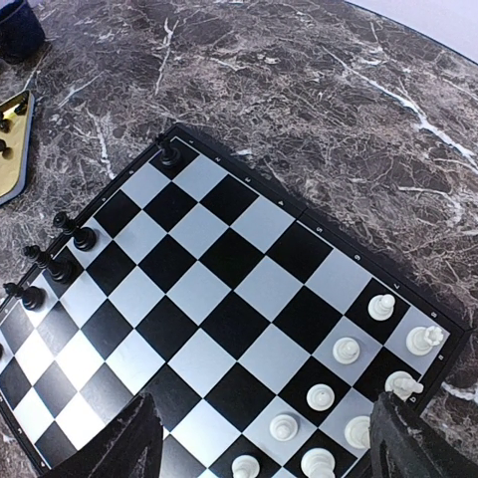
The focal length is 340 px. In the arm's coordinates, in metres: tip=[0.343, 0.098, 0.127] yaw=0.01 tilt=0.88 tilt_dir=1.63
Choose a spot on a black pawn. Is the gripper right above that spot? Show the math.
Black pawn: pixel (85, 236)
Where the gripper would land: (278, 400)
Error right in the picture ~ -0.143 m
Error up in the picture ~ 0.108 m
Picture right, in the arm's axes = (cos(yaw), sin(yaw)) = (cos(0.01), sin(0.01)) = (1.000, 0.010)
Picture up, in the arm's axes = (-sin(yaw), cos(yaw)) = (-0.010, 1.000)
Move = error right * picture right + error up * picture up = -0.143 * (1.000, 0.010) + 0.108 * (-0.010, 1.000) = (-0.144, 0.107) m
New position = tip + move = (0.343, 0.098) + (-0.144, 0.107) = (0.199, 0.205) m
Length of the move = sqrt((-0.144)**2 + 0.107**2) = 0.179 m
Lined up (within 0.02 m)? 0.179 >= 0.02, so no
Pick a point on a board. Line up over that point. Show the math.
Board: pixel (215, 294)
Where the gripper would land: (278, 400)
Error right in the picture ~ -0.039 m
Error up in the picture ~ 0.066 m
Picture right, in the arm's axes = (cos(yaw), sin(yaw)) = (cos(0.01), sin(0.01)) = (1.000, 0.010)
Picture up, in the arm's axes = (-sin(yaw), cos(yaw)) = (-0.010, 1.000)
Move = error right * picture right + error up * picture up = -0.039 * (1.000, 0.010) + 0.066 * (-0.010, 1.000) = (-0.040, 0.066) m
New position = tip + move = (0.343, 0.098) + (-0.040, 0.066) = (0.303, 0.164) m
Length of the move = sqrt((-0.040)**2 + 0.066**2) = 0.077 m
Lined up to begin with (within 0.02 m)? 0.077 >= 0.02, so no
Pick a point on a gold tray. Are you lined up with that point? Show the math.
Gold tray: pixel (2, 169)
Where the gripper would land: (278, 400)
Error right in the picture ~ -0.312 m
Error up in the picture ~ 0.211 m
Picture right, in the arm's axes = (cos(yaw), sin(yaw)) = (cos(0.01), sin(0.01)) = (1.000, 0.010)
Picture up, in the arm's axes = (-sin(yaw), cos(yaw)) = (-0.010, 1.000)
Move = error right * picture right + error up * picture up = -0.312 * (1.000, 0.010) + 0.211 * (-0.010, 1.000) = (-0.314, 0.208) m
New position = tip + move = (0.343, 0.098) + (-0.314, 0.208) = (0.029, 0.306) m
Length of the move = sqrt((-0.314)**2 + 0.208**2) = 0.377 m
Lined up (within 0.02 m)? 0.377 >= 0.02, so no
